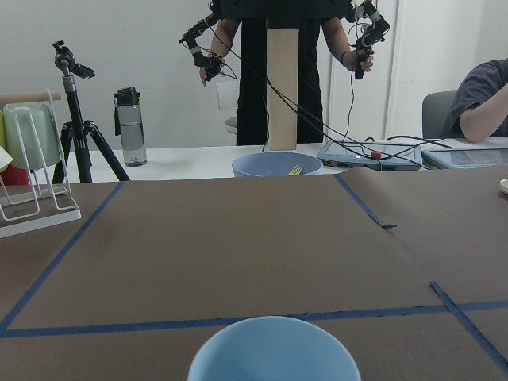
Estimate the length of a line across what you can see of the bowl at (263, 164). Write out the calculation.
True size: about 19.8 cm
Edges: (232, 164), (322, 164)
Size in the image = 322 - 232 = 90 px
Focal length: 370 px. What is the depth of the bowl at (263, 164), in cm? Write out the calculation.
Distance from the camera = focal length * true size / size in the image = 370 * 19.8 / 90 = 81.4 cm
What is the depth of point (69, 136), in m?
0.809
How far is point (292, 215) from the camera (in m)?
0.530
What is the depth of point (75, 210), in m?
0.529
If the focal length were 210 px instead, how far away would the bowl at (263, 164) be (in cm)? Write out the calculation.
Distance from the camera = focal length * true size / size in the image = 210 * 19.8 / 90 = 46.2 cm
